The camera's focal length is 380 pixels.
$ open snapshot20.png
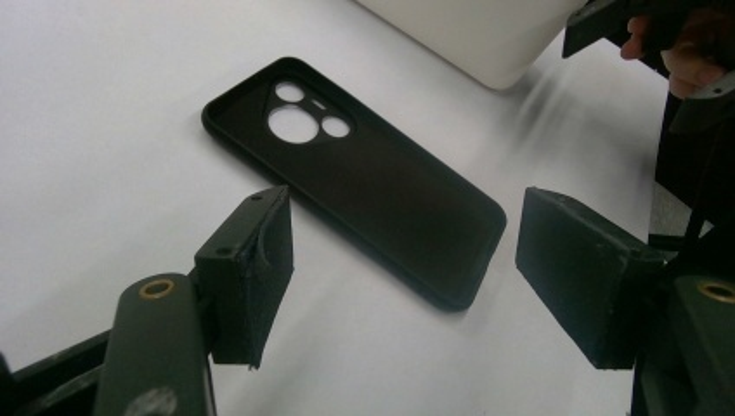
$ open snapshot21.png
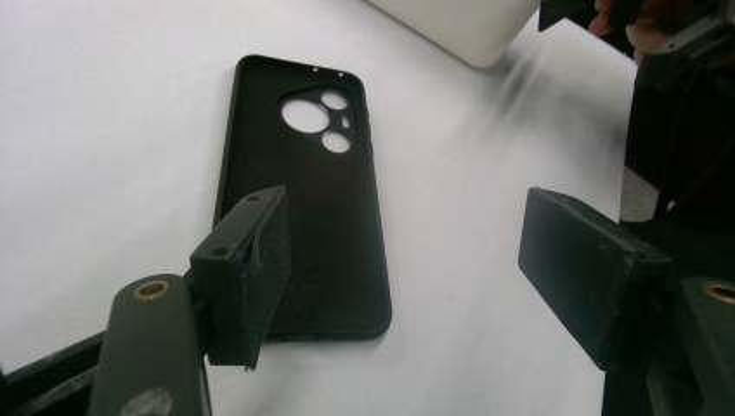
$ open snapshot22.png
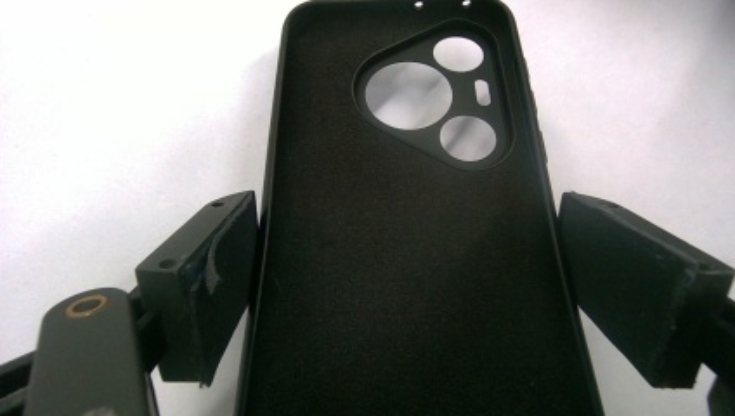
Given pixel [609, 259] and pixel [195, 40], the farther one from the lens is pixel [195, 40].
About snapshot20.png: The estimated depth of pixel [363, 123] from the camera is 23.0 cm.
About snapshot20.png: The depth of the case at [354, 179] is 20.6 cm.
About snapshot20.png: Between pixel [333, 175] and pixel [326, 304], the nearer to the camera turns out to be pixel [326, 304].
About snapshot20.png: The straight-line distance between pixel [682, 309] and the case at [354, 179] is 16.0 cm.
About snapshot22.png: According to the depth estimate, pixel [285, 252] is 8.8 cm from the camera.
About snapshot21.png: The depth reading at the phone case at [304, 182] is 19.6 cm.
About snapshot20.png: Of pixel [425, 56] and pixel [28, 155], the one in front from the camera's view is pixel [28, 155].
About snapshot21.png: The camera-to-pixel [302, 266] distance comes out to 17.0 cm.
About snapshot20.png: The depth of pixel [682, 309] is 6.0 cm.
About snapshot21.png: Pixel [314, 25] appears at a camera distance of 28.2 cm.
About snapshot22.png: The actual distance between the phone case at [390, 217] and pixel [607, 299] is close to 4.8 cm.
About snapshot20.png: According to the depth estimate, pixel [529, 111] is 30.0 cm from the camera.
